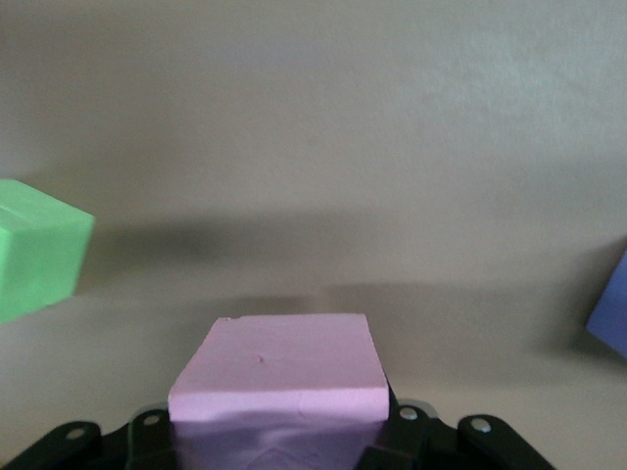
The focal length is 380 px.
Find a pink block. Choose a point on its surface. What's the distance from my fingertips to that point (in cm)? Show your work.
Where the fingertips would meet: pixel (290, 374), depth ≈ 16.4 cm
Pink block: pixel (265, 369), depth ≈ 11.7 cm
Ahead = object depth − fingertip depth = 11.7 − 16.4 = -4.7 cm
Right of the fingertips ≈ -0.5 cm
Down from the fingertips ≈ -1.9 cm
Distance = √(ahead² + right² + down²) = √((-4.7)² + (-0.5)² + (-1.9)²) = 5.1 cm
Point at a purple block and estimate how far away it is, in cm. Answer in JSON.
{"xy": [608, 320], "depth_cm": 19.5}
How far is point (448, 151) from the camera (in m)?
0.206
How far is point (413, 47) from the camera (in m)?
0.198
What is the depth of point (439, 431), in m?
0.111
